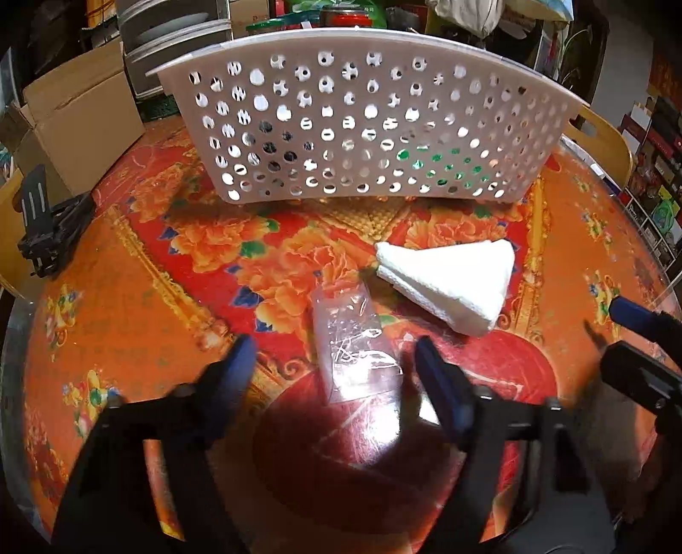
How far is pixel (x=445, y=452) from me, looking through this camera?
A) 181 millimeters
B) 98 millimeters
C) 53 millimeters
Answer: B) 98 millimeters
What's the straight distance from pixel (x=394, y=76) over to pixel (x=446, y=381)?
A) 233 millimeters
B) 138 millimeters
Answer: B) 138 millimeters
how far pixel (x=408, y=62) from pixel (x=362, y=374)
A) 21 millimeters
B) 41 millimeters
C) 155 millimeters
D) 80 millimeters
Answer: C) 155 millimeters
